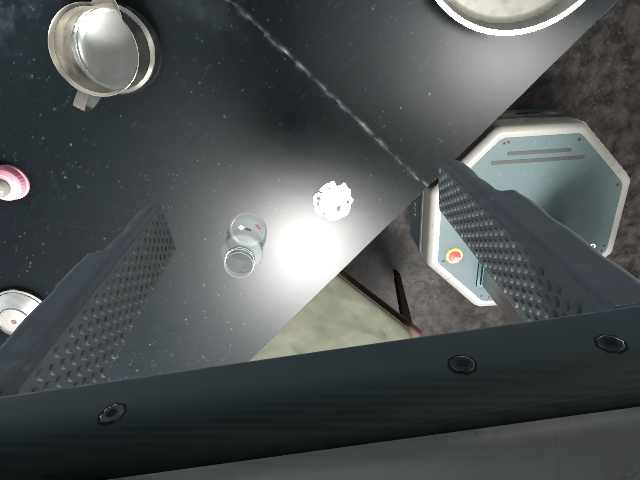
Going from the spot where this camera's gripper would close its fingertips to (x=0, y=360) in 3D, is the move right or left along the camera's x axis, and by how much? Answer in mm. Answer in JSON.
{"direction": "left", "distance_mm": 72}

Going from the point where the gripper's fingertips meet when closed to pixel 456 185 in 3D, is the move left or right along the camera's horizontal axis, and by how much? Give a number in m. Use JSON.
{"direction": "right", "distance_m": 0.063}

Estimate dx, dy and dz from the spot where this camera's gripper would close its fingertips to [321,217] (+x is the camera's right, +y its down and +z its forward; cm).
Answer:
(1.0, -1.5, 37.5)

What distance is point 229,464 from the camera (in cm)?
6.2

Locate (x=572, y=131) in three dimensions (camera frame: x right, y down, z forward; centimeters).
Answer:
(64.7, -27.8, 111.9)

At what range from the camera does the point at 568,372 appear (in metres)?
0.07

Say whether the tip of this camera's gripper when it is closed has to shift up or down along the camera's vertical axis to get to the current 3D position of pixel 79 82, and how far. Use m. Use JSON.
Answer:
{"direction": "up", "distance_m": 0.143}

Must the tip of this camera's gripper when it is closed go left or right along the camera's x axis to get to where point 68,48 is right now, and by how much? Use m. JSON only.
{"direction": "left", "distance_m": 0.249}

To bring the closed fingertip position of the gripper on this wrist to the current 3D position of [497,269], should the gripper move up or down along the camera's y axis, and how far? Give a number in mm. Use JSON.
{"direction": "down", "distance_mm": 25}

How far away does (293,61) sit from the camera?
19.65 inches

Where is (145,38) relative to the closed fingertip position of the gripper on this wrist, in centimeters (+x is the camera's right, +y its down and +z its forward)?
(-17.2, -19.3, 24.4)

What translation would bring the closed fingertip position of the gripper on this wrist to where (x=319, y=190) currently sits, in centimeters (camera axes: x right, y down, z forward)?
(0.7, -4.9, 35.7)

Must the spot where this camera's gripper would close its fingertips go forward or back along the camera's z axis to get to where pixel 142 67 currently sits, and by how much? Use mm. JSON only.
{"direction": "forward", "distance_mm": 239}

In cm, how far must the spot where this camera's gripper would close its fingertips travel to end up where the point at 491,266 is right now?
9.1

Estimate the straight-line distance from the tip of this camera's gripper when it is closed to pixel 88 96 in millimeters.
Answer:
351

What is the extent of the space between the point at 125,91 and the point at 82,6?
0.288 feet

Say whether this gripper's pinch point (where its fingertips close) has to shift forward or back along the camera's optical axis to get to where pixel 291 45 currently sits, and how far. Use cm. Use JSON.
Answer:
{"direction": "forward", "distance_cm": 28.4}

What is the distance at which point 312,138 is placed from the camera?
0.54 meters

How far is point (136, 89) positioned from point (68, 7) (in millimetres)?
94

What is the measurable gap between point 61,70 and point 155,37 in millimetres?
100
